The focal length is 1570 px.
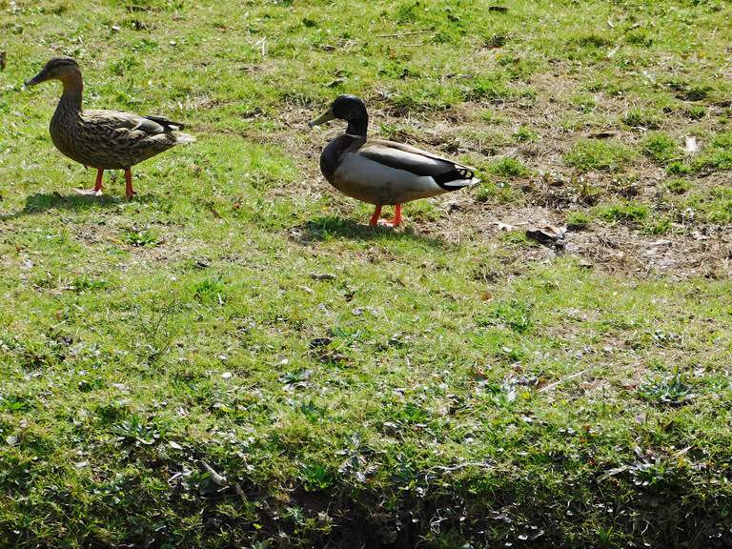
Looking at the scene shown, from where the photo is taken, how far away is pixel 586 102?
20609 mm

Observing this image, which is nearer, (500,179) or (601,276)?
(601,276)

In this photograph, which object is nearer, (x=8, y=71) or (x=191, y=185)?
(x=191, y=185)

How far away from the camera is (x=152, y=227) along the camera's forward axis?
14.5 m

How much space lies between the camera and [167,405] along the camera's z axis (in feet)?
32.7

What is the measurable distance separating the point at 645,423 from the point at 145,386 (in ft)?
10.6

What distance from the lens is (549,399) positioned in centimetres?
1026

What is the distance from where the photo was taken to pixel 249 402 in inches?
399

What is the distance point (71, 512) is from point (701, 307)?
5.86m

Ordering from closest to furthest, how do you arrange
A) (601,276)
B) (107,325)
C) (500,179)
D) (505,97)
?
(107,325)
(601,276)
(500,179)
(505,97)

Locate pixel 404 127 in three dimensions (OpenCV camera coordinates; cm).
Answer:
(49, -185, 1970)

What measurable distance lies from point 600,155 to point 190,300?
7592mm

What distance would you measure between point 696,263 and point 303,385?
5.31 m

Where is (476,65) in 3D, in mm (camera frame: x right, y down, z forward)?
(1597, -3036, 22750)

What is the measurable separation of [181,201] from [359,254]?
2.32 meters

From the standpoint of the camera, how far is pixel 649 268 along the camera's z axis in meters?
14.4

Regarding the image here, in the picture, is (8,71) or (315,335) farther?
(8,71)

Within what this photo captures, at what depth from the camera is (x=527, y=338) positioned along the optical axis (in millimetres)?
11625

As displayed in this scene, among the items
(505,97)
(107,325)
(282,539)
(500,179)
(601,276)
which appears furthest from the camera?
(505,97)

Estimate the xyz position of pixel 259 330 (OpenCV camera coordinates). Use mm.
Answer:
(-784, 411, 11570)

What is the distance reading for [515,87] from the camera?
21625mm

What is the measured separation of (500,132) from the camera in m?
19.4

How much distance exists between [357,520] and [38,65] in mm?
14855
